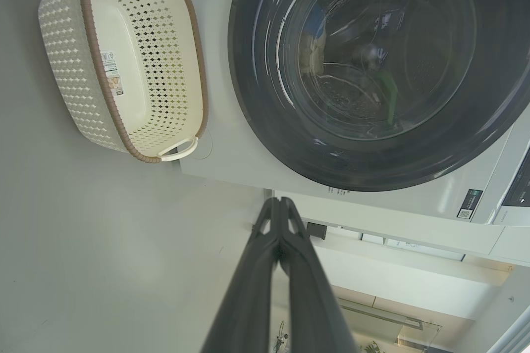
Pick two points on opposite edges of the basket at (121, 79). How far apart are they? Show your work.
True span ≈ 24.9 cm
Endpoints: (56, 79), (204, 79)
Span in the image = 204 − 56 = 148 px
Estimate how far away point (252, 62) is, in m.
0.443
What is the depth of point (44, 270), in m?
0.373
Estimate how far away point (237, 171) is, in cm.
59.3
